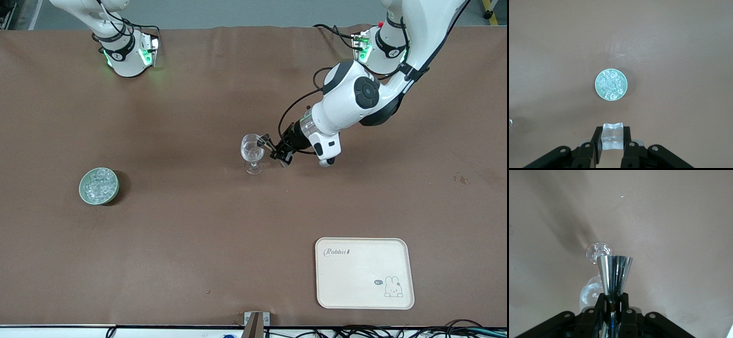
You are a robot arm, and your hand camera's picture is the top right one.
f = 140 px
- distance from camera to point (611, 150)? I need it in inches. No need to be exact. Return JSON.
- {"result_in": 26}
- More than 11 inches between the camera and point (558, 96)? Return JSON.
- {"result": true}
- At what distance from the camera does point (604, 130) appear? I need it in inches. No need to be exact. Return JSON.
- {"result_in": 6}
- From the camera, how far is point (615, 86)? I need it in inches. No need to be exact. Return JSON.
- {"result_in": 23}
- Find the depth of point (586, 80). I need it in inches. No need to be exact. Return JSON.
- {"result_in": 24}
